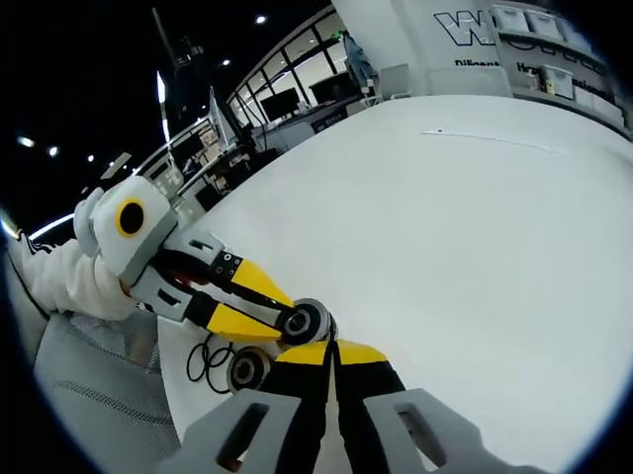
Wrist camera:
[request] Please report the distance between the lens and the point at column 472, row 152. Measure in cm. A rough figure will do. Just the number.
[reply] 23
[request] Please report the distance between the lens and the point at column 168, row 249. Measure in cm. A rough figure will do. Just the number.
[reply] 14
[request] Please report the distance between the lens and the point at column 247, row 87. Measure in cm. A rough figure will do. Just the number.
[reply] 388
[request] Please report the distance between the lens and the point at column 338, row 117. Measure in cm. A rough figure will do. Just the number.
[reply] 198
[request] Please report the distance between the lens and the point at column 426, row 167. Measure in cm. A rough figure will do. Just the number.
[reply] 24
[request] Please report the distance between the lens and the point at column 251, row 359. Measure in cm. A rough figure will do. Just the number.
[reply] 12
